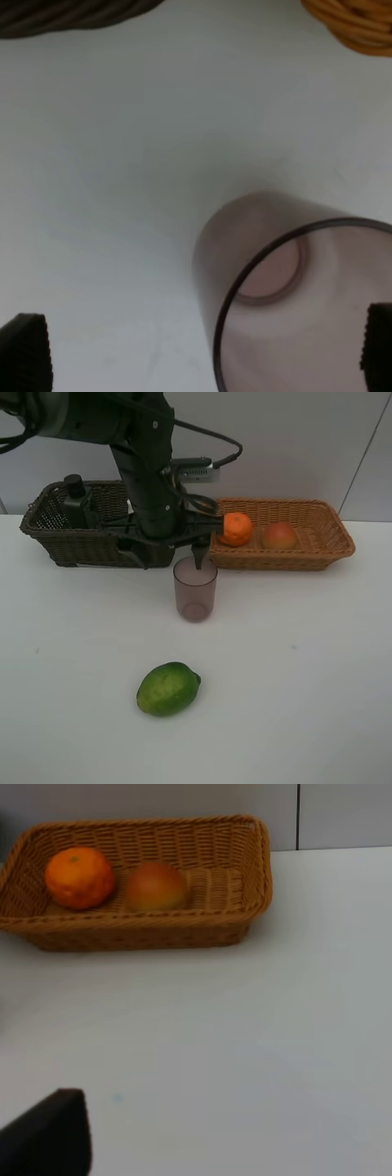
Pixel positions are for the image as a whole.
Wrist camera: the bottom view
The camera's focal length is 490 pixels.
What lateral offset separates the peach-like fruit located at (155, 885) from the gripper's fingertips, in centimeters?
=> 11.1 centimeters left
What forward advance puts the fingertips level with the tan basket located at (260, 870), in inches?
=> 16.8 inches
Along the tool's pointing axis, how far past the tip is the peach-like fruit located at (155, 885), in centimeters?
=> 41.2 centimeters
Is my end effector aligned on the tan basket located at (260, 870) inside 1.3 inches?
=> yes
